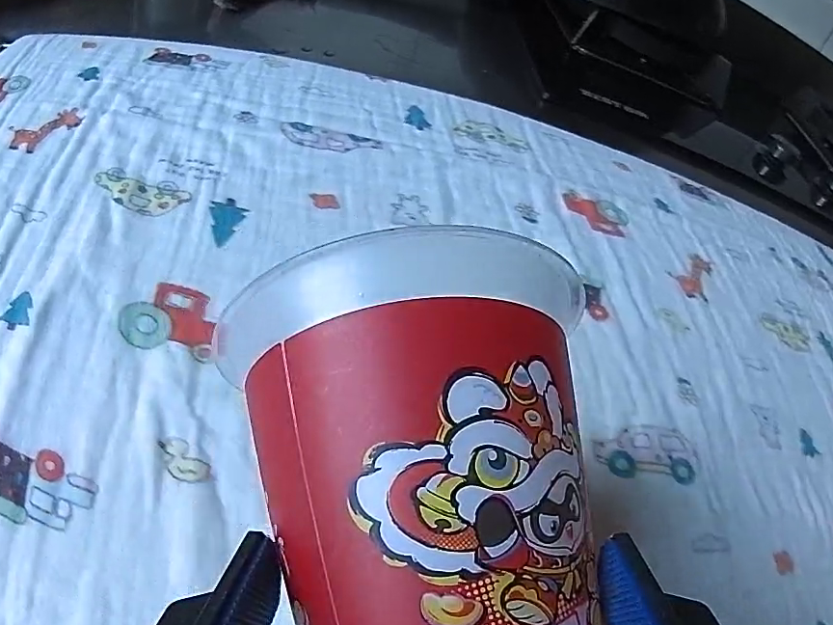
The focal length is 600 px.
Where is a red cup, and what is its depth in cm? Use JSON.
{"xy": [399, 366], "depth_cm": 10.2}
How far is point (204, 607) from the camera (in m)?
0.086
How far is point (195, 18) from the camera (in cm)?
37.5
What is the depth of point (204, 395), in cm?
19.3
